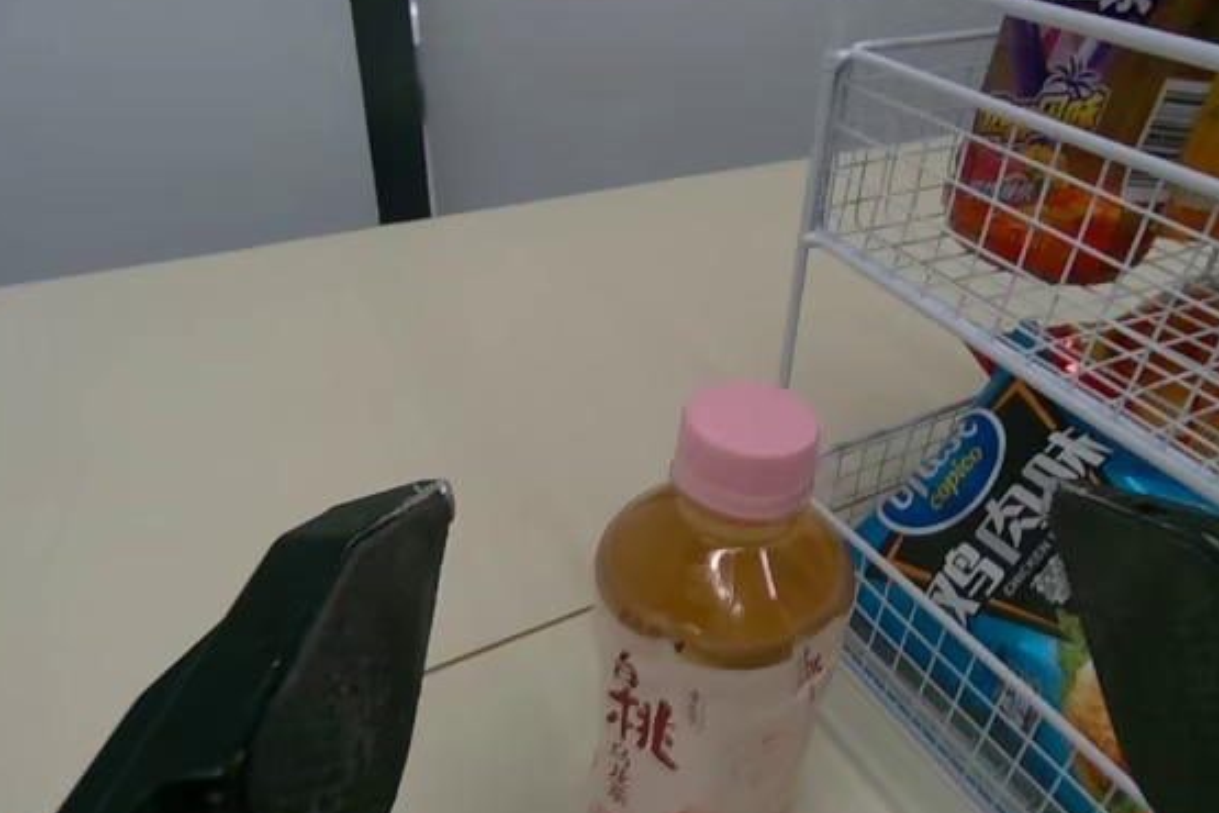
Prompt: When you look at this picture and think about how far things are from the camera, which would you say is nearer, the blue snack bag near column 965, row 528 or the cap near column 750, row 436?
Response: The cap

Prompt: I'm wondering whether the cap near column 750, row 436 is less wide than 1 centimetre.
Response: No

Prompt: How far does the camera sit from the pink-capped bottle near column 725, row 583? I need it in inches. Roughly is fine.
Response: 7 inches

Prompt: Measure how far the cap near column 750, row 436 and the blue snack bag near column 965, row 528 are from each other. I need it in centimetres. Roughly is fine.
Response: 13 centimetres

